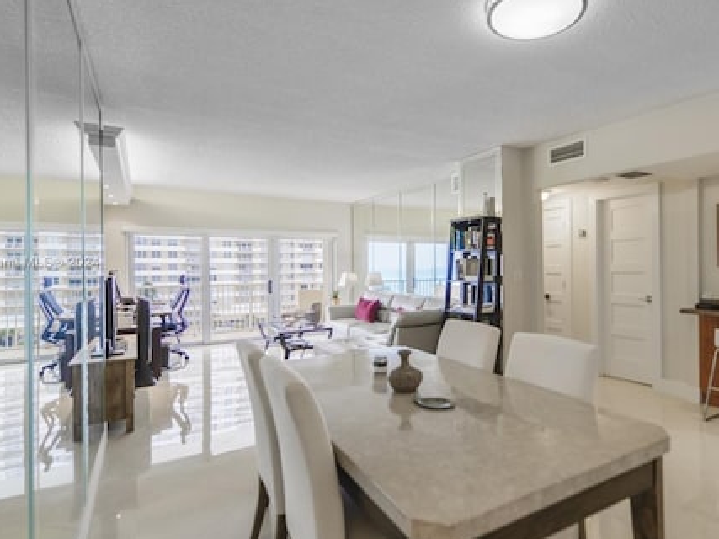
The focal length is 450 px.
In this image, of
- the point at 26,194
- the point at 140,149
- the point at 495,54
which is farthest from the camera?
the point at 140,149

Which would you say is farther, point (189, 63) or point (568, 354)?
point (189, 63)

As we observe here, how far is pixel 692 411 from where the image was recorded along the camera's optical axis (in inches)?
138

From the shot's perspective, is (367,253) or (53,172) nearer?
(53,172)

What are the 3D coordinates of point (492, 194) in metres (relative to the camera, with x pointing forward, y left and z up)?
(4.77, -1.48, 0.82)

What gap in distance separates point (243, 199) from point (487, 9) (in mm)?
6387

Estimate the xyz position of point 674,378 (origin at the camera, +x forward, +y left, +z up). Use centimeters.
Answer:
(401, -305, -105)

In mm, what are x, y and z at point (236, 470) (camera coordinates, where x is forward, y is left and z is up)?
(3036, 744, -1271)

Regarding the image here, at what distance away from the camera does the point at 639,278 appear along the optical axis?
4.36 metres

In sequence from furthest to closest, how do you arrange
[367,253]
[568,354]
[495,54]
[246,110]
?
[367,253], [246,110], [495,54], [568,354]

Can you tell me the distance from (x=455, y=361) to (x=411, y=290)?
178 inches

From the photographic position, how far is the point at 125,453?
3.41m

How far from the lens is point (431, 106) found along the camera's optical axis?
341 cm

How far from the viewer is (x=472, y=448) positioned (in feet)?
4.43

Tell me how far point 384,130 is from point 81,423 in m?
3.02

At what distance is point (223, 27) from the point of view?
2444 mm

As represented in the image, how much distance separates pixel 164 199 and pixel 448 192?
4.44 metres

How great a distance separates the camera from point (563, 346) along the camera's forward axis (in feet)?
6.51

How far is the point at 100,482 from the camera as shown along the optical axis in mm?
2964

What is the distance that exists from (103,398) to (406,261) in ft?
15.0

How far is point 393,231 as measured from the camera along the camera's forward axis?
7545 millimetres

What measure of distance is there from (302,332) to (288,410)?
4.85 metres
